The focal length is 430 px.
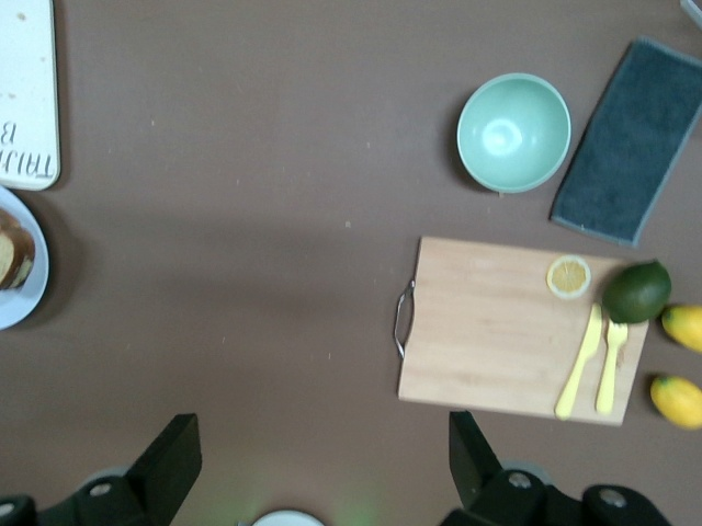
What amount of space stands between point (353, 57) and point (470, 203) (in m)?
0.24

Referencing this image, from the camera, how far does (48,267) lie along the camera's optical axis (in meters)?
0.57

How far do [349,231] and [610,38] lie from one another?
16.07 inches

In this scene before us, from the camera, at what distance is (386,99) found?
1.793 ft

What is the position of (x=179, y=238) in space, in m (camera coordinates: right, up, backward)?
(-0.243, 0.037, -0.591)

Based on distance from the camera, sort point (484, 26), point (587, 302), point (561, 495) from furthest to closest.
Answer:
point (587, 302) > point (484, 26) > point (561, 495)

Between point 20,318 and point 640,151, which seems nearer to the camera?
point 640,151

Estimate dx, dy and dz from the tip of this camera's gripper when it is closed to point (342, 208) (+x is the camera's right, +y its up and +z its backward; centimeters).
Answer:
(-0.4, 13.6, -41.2)

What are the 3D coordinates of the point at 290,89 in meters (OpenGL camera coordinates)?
(-0.082, 0.227, -0.548)

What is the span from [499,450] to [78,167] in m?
0.73

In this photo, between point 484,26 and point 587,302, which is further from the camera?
point 587,302

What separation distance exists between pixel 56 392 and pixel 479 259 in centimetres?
66.4

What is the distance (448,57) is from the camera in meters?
0.54

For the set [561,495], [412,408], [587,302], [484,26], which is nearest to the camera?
[561,495]

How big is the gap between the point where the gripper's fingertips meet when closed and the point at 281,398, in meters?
0.50

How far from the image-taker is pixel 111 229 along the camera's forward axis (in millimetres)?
593

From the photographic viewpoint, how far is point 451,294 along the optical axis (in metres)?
0.59

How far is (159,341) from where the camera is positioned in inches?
24.53

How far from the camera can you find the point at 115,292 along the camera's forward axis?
2.003ft

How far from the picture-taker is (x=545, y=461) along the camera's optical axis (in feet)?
2.10

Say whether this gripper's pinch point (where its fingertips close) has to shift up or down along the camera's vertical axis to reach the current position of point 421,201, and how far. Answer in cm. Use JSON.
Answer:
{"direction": "up", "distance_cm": 14.5}

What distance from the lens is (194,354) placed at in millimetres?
625

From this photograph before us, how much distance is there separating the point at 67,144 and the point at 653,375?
34.89 inches

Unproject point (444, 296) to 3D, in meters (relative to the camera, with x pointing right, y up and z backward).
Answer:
(0.126, -0.044, -0.587)

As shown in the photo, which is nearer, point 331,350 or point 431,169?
point 431,169

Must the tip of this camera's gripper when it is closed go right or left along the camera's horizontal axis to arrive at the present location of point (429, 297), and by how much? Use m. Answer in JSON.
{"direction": "right", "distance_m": 0.116}

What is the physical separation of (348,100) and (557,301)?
0.39 metres
